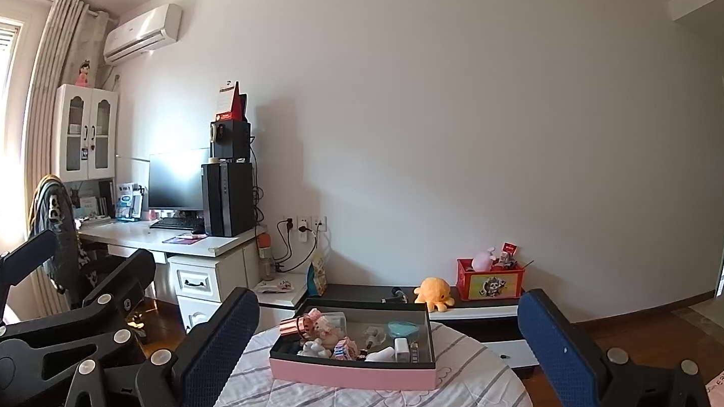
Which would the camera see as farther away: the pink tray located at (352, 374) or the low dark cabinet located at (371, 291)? The low dark cabinet.
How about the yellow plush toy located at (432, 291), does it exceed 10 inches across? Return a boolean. False
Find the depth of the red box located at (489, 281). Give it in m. 1.471 meters.
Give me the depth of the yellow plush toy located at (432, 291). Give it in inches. 55.4 inches.
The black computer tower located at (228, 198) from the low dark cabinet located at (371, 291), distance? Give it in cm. 87.7 centimeters.
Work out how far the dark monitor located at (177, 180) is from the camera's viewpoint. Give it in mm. 1559 millimeters.
